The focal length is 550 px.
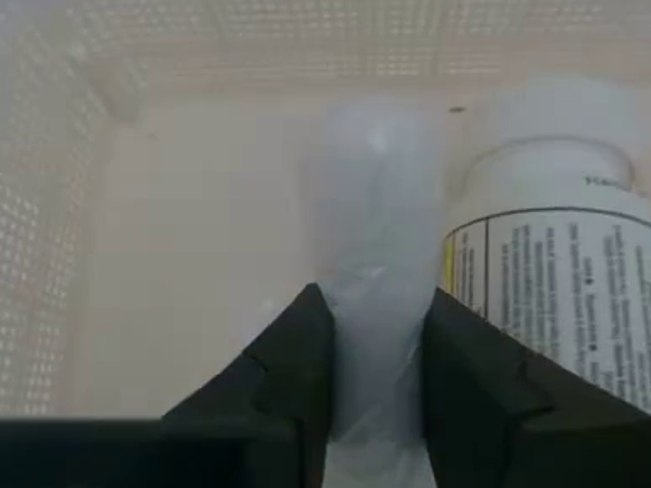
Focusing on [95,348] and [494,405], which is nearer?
[494,405]

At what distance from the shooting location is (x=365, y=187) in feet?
0.305

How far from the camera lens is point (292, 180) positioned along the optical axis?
0.173 m

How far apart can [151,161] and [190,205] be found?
2.2cm

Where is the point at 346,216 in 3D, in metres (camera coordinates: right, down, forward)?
(0.003, -0.005, 0.093)

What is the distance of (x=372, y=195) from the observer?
93mm

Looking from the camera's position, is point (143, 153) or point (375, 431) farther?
point (143, 153)

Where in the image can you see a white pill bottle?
[561,273]

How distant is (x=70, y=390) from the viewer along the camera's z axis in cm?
15.8

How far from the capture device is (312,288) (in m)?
0.106

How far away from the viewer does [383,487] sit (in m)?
0.097

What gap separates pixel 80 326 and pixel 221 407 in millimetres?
119

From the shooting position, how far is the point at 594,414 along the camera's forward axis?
0.063 meters

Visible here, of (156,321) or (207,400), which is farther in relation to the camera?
(156,321)

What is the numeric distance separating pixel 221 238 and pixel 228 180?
0.019 meters

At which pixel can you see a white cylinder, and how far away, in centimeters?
(372, 232), 9.3 centimeters

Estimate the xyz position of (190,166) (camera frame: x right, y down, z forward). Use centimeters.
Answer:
(-4.4, -2.5, 17.6)

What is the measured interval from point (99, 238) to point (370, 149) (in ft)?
0.369

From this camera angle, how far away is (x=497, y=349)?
8.0cm
